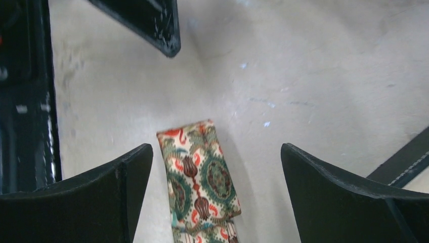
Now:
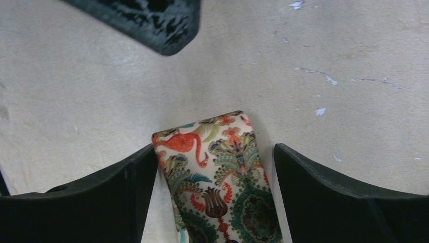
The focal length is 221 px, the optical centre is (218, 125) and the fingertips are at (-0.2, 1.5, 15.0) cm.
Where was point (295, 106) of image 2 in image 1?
[249, 121]
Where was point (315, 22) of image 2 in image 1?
[256, 73]
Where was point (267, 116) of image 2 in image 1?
[232, 128]
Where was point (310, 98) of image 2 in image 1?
[258, 116]
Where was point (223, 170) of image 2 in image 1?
[195, 145]
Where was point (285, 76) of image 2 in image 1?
[241, 103]
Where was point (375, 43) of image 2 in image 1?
[294, 82]
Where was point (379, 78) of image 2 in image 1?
[301, 102]
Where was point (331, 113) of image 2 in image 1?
[274, 124]
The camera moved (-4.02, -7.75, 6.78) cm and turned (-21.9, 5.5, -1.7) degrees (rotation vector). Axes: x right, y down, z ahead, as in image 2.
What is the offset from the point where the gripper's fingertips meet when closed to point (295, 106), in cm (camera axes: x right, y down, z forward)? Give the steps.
Same point in image 1: (249, 121)
Lens distortion: small
With the camera's turn undone = (249, 121) rotated by (21.9, -5.5, 1.7) degrees = (230, 33)
Parallax in y = 33 − 106 = -73 px
Pixels from centre = 33 − 125 = -92 px
Depth = (focal length × move down − pixels from centre × move ahead) / parallax = (221 × (-7.75) − (-92) × 6.78) / (-73) = (-1712.75 − (-623.76)) / (-73) = -1088.99 / (-73) = 14.9 cm
Right of the camera = (x − centre x) × depth / focal length = (295 − 218) × 14.9 / 221 = 5.2 cm
Down from the camera = (y − centre y) × depth / focal length = (106 − 125) × 14.9 / 221 = -1.3 cm
From the fingertips = (right, down, depth) − fingertips = (5.2, -1.3, 14.9) − (-0.2, 1.5, 15.0) = (5.4, -2.8, -0.1) cm
If I closed now, would that point be between the fingertips? no
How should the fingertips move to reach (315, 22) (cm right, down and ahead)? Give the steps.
Same point in image 1: (256, 73)
Lens distortion: small
With the camera's turn undone = (256, 73) rotated by (21.9, -5.5, 1.7) degrees = (242, -28)
Parallax in x = 242 − 315 = -73 px
Pixels from centre = 242 − 218 = 24 px
Depth = (focal length × move right − pixels from centre × move ahead) / parallax = (221 × (-4.02) − 24 × 6.78) / (-73) = (-888.42 − 162.72) / (-73) = -1051.14 / (-73) = 14.4 cm
Right of the camera = (x − centre x) × depth / focal length = (315 − 218) × 14.4 / 221 = 6.3 cm
Down from the camera = (y − centre y) × depth / focal length = (22 − 125) × 14.4 / 221 = -6.7 cm
From the fingertips = (right, down, depth) − fingertips = (6.3, -6.7, 14.4) − (-0.2, 1.5, 15.0) = (6.5, -8.2, -0.6) cm
If I closed now, would that point be between the fingertips? no
